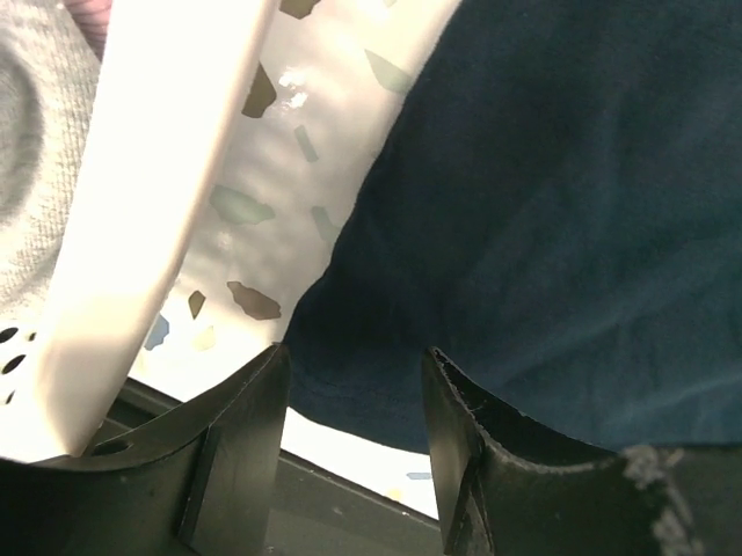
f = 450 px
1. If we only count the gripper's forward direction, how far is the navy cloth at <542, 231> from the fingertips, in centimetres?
Roughly 2.3 centimetres ahead of the tips.
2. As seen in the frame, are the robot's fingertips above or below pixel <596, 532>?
The robot's fingertips appear above pixel <596, 532> in the frame.
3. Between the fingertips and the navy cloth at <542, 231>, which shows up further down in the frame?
In the frame, the fingertips appear further down.
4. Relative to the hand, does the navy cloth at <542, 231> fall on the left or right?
It's right for the navy cloth at <542, 231>.
